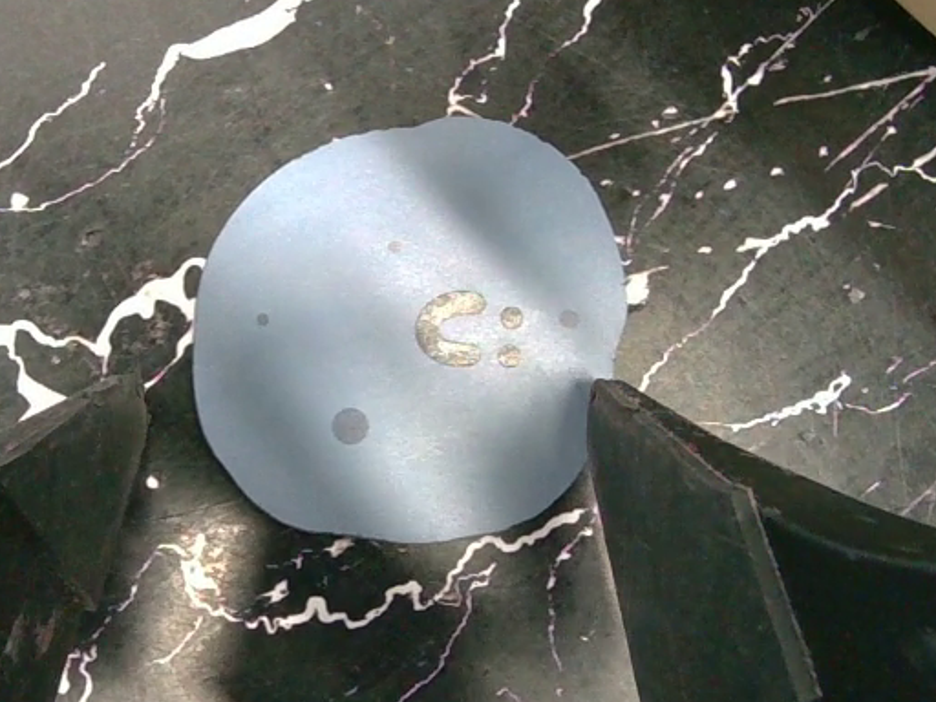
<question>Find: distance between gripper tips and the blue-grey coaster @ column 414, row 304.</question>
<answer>21 mm</answer>
